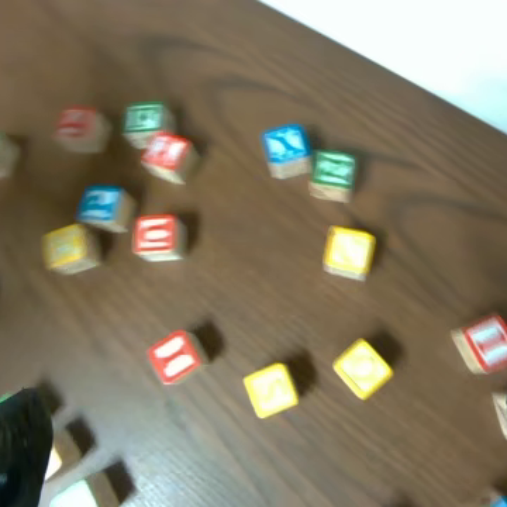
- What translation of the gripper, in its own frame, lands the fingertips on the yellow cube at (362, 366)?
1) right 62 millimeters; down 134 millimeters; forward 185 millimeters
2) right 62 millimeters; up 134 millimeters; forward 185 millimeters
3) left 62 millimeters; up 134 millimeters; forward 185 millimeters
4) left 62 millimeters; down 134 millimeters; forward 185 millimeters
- 1
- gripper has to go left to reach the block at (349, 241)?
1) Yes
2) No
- 2
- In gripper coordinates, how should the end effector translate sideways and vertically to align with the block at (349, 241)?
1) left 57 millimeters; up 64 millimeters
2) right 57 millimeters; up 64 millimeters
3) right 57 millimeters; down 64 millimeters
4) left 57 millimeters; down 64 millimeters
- 3
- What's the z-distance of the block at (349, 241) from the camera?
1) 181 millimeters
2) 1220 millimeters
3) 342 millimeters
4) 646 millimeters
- 3
